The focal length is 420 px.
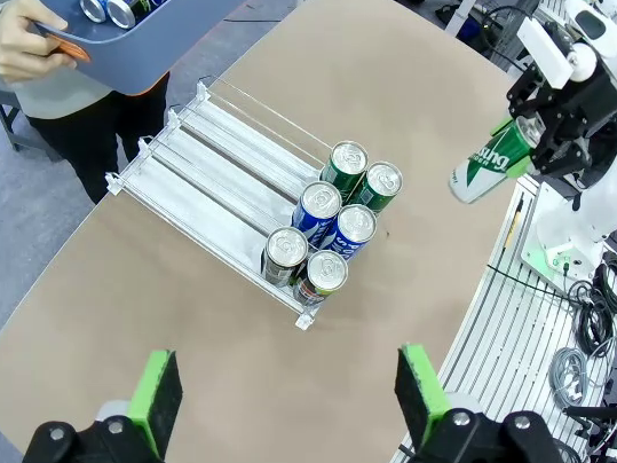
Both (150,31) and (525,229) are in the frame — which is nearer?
(150,31)

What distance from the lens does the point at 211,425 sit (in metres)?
0.522

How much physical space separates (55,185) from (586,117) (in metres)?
1.738

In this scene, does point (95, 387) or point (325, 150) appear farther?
point (325, 150)

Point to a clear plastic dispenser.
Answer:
(207, 161)

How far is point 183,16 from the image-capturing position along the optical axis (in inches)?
16.39

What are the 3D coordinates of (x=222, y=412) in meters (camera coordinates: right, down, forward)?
(-0.118, 0.254, 0.532)

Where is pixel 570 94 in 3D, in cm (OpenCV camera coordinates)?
(26.8, -13.7, 34.3)

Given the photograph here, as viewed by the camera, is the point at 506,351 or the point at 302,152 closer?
the point at 302,152

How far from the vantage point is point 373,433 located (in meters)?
0.560

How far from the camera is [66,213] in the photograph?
1.438 metres

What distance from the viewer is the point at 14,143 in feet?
4.666

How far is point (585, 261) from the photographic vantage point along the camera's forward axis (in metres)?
0.826

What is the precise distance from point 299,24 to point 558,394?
3.284ft

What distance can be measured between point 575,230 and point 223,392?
789 mm

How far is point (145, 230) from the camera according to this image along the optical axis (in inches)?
23.56

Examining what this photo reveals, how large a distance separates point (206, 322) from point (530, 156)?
18.87 inches

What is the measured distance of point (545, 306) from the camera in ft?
2.780
